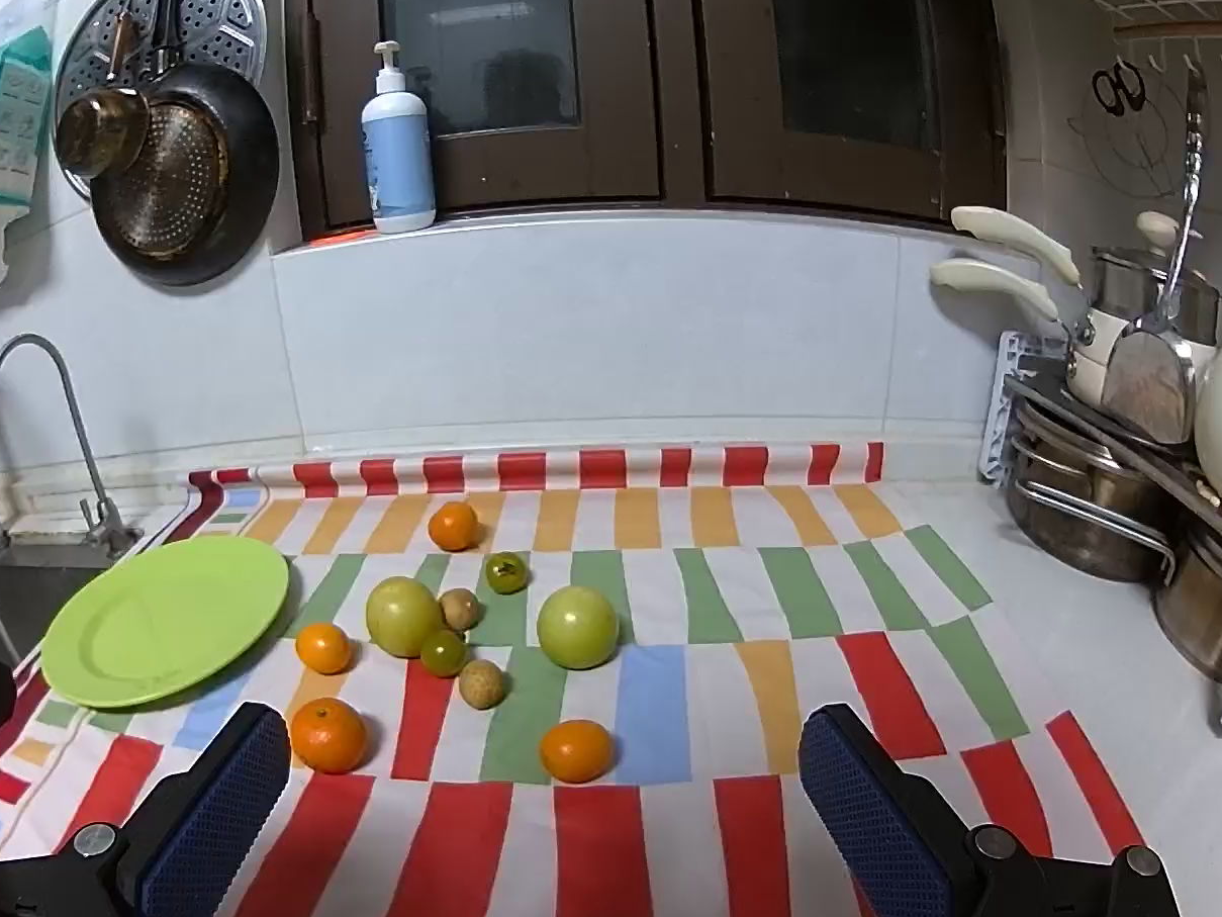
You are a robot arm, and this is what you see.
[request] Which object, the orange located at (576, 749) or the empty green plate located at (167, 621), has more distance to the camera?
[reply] the empty green plate
